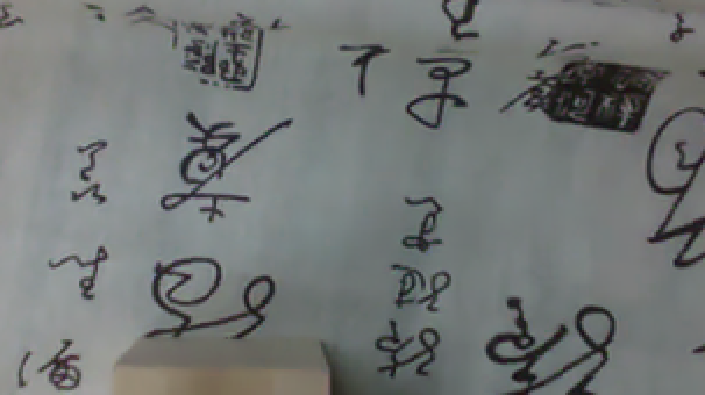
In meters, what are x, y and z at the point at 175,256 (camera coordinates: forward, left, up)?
(0.333, 0.057, -0.019)

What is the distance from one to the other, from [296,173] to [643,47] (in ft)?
0.363

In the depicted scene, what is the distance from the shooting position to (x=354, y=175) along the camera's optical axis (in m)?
0.338

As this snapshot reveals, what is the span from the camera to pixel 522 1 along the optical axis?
12.06 inches

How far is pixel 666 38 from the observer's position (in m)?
0.310

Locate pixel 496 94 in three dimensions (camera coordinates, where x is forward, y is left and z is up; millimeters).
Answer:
(341, -46, 33)

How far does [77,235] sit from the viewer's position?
0.331 m

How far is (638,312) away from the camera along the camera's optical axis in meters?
0.343

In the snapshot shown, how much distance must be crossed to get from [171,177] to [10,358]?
77 millimetres

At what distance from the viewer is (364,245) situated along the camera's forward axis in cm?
33.8

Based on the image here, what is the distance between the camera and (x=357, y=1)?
0.302 m

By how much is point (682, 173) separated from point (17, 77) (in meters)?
0.215

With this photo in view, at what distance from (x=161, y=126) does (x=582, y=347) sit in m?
0.152

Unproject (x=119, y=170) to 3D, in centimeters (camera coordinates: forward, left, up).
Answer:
(33.3, 7.5, 0.9)

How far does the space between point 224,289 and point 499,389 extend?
0.306 feet

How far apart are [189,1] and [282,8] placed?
0.088 feet

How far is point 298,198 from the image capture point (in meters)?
0.337

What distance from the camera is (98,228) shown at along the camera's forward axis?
0.332 m
